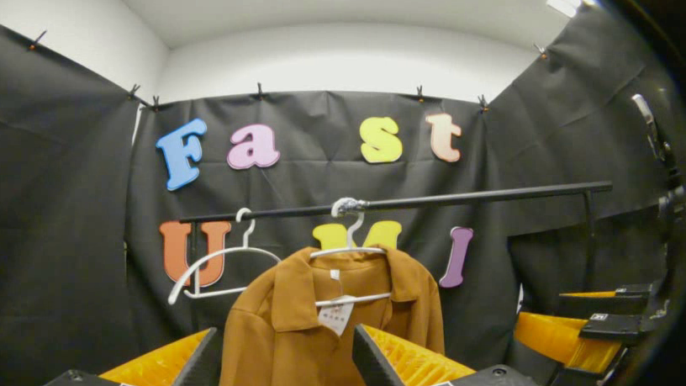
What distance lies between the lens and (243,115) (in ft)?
3.421

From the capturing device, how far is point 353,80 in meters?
1.566

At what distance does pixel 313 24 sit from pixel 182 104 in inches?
56.72

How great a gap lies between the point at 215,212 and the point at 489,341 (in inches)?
48.69

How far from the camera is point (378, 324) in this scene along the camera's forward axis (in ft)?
1.326

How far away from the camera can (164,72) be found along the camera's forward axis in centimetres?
152.6

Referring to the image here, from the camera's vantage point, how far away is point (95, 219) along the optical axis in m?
0.649

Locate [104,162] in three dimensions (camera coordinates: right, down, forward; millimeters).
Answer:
(-887, -161, 719)

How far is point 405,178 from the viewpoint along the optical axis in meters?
1.040

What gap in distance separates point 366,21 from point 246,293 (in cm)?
233.6

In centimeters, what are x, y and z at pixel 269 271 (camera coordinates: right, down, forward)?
(-10.4, 12.9, 36.2)

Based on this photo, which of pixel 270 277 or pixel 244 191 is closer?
pixel 270 277

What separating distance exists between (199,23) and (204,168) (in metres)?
1.597

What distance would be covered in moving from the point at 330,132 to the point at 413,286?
0.815 m

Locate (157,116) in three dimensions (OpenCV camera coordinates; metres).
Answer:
(-0.823, -0.429, 0.976)

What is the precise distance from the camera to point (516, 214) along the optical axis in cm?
90.5

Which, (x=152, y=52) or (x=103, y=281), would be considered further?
(x=152, y=52)

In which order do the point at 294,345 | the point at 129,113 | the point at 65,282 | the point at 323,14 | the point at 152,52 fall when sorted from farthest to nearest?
the point at 323,14
the point at 152,52
the point at 129,113
the point at 65,282
the point at 294,345

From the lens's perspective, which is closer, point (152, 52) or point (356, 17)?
point (152, 52)

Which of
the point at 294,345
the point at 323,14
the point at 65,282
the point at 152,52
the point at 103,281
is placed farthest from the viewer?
the point at 323,14

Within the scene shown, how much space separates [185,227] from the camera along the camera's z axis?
2.837 ft

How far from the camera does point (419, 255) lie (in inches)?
37.35

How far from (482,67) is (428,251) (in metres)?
1.579
